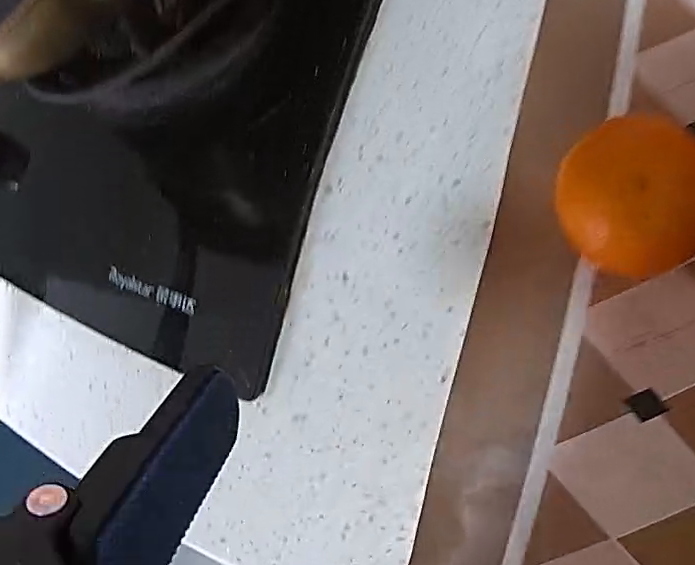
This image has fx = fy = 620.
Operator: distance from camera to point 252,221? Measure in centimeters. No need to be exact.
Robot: 31 cm.
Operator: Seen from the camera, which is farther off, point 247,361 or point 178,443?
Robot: Point 247,361.
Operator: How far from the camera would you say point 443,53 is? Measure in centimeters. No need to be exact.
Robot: 29 cm.
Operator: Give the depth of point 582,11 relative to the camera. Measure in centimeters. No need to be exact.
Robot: 26 cm.
